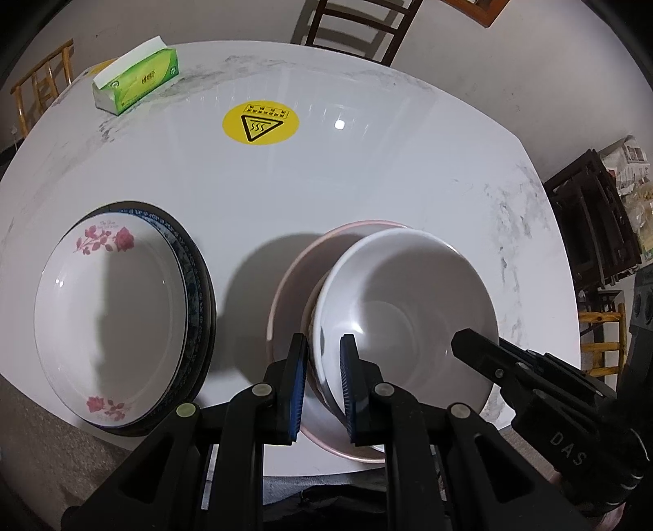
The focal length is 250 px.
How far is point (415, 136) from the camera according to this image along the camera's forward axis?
0.34 meters

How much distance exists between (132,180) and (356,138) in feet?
0.93

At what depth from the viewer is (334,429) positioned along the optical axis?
13.5 cm

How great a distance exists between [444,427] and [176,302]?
17.3 cm

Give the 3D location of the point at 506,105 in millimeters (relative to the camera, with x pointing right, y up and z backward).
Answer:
(1022, 974, -880)

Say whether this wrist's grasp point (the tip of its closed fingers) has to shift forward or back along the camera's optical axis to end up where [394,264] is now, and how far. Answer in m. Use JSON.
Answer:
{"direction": "forward", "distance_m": 0.021}

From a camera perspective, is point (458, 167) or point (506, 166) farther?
point (506, 166)

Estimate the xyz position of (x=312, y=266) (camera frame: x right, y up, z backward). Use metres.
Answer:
(-0.007, 0.006, -0.141)

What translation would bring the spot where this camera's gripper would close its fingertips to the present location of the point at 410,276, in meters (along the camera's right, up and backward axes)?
(0.056, 0.036, -0.026)

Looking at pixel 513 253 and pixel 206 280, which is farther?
pixel 513 253

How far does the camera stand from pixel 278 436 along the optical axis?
63mm

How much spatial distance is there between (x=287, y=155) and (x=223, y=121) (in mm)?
105

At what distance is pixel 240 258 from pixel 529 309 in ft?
1.34

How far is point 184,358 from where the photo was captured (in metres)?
0.14

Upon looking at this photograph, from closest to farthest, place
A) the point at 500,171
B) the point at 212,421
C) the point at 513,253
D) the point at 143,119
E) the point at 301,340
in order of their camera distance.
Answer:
1. the point at 212,421
2. the point at 301,340
3. the point at 143,119
4. the point at 513,253
5. the point at 500,171

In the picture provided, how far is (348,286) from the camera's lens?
0.15 m

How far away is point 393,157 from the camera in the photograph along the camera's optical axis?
0.30 m

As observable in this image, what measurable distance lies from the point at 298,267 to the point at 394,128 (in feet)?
1.05

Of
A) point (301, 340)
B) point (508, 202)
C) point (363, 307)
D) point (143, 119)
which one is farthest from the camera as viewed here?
point (508, 202)

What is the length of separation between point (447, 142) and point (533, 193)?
11.34 inches

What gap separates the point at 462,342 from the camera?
0.13m

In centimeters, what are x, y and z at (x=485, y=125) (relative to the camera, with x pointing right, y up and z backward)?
(41.0, 38.9, -45.6)

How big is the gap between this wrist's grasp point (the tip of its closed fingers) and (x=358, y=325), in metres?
0.04

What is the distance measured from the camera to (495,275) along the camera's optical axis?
29.1 centimetres

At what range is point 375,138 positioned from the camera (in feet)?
1.00

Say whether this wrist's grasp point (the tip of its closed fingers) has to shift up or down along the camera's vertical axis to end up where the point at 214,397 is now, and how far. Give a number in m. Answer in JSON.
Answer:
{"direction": "down", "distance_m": 0.062}

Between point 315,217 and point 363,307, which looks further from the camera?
point 315,217
